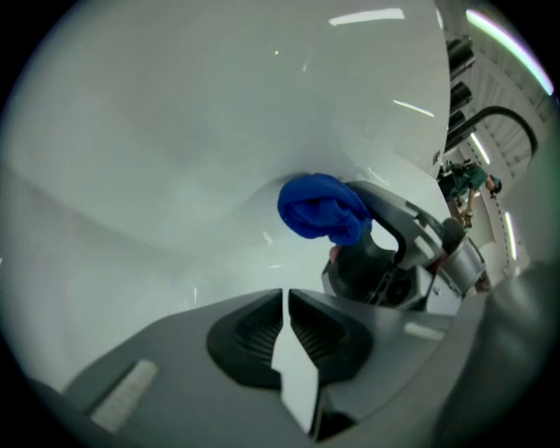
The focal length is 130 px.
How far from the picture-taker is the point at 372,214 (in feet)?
0.36

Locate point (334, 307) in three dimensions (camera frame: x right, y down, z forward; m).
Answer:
(0.031, 0.050, 0.069)

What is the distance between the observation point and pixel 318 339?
2.68 inches

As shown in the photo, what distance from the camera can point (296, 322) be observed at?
0.10 metres

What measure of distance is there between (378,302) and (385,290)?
0.01m

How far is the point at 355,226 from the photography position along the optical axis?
10.0 centimetres

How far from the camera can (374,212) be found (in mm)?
109

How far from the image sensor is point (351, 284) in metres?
0.10

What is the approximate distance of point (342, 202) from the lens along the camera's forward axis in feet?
0.34

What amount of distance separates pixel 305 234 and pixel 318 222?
19mm

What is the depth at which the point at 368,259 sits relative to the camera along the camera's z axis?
0.370 feet

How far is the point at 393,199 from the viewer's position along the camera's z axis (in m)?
0.10

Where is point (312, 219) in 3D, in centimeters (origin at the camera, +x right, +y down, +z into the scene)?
(2.4, -0.5, 10.8)

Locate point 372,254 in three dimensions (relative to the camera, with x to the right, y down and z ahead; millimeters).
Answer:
(88, 29, 116)
